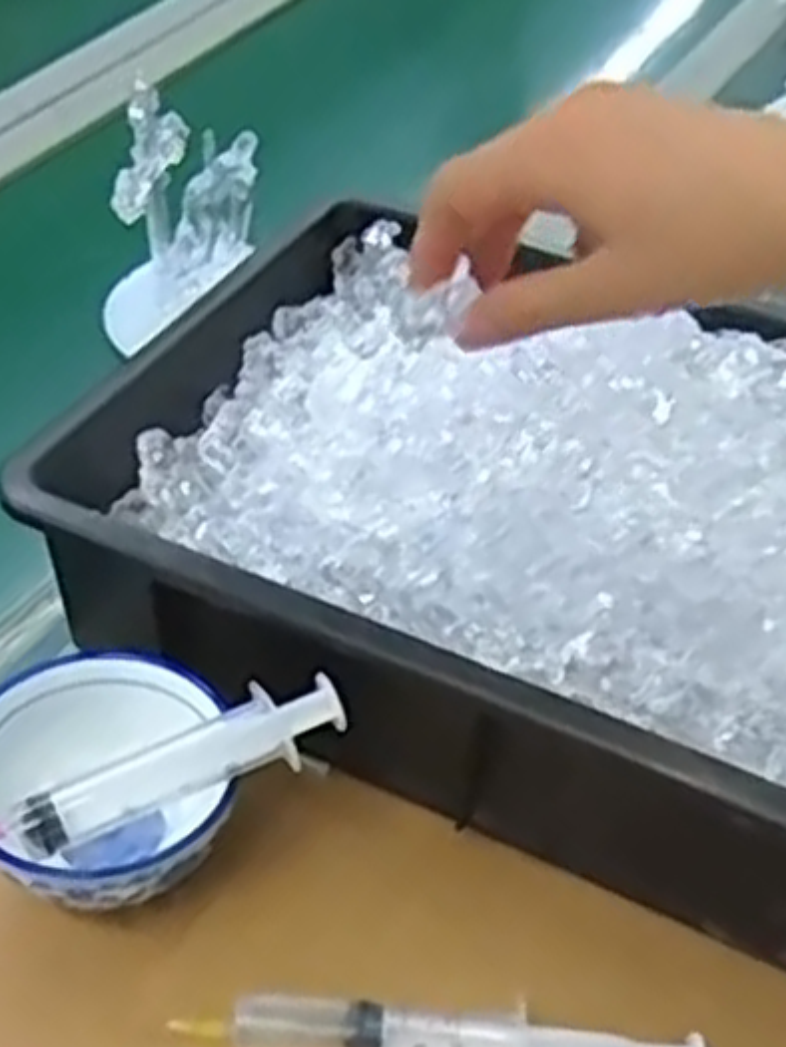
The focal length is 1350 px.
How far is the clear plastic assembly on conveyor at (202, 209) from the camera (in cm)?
74.2
